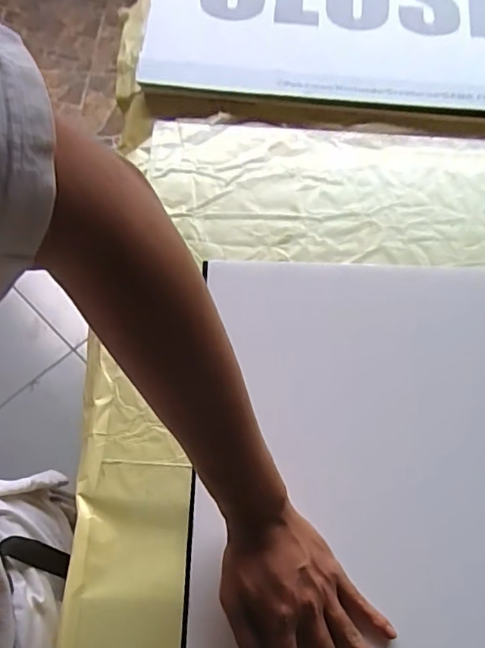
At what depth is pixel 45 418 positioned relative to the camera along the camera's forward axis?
159.6cm

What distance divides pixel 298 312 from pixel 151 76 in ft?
1.059

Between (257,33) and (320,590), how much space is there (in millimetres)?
667

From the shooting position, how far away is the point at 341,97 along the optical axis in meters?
0.738

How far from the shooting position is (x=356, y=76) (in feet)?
2.452

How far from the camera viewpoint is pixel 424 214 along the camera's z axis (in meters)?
0.642

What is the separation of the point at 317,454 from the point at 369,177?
12.44 inches

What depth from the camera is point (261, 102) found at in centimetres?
73.1

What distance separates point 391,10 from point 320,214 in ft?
1.013

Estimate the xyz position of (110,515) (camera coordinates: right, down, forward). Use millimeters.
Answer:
(-122, 179, 455)

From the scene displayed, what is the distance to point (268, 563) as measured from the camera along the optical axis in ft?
1.243

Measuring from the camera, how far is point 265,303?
606 mm

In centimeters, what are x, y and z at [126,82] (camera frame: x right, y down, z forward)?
(-13.7, -25.8, 76.0)

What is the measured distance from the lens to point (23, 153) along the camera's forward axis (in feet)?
0.840

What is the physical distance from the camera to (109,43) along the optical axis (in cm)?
250.9

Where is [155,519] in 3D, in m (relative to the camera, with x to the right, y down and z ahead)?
(-0.080, 0.180, 0.450)

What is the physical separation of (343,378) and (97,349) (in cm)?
27.0
